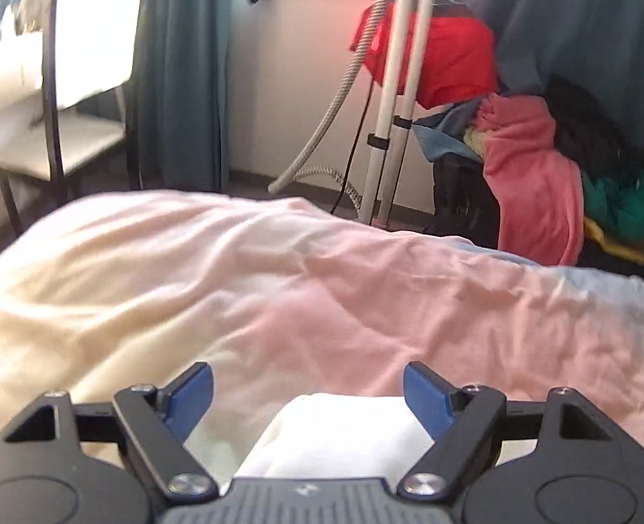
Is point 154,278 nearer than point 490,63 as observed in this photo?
Yes

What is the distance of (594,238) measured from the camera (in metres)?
0.825

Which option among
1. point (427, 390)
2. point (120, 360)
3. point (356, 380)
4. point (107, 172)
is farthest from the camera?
point (107, 172)

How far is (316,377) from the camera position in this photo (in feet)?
0.858

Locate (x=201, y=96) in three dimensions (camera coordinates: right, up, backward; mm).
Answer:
(-457, 635, -1397)

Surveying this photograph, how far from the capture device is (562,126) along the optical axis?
0.950m

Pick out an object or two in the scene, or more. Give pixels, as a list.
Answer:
- folded white cloth (334, 441)

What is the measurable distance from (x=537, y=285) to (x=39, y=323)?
42.6cm

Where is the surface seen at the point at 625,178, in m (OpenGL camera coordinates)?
(0.834, 0.233, -0.850)

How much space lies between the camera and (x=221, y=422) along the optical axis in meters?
0.225

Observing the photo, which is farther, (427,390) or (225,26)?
(225,26)

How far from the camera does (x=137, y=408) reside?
7.8cm

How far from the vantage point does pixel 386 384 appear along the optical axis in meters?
0.268

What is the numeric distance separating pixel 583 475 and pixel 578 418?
27mm

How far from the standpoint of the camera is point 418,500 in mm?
52

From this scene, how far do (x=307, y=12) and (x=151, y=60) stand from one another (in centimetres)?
60.2

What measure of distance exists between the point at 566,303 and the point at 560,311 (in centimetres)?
1.5

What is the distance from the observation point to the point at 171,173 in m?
1.535
